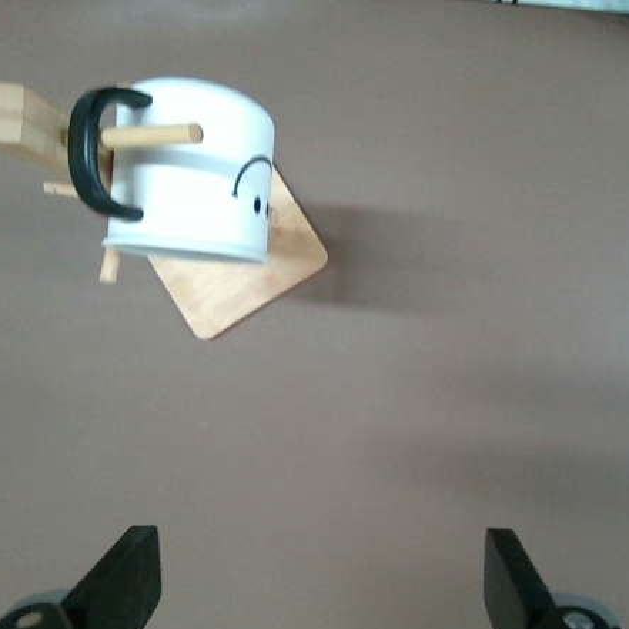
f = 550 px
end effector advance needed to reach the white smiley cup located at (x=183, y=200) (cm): 13.1
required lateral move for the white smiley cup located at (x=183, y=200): left
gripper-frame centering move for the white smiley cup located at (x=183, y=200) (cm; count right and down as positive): [-7.9, -12.7]
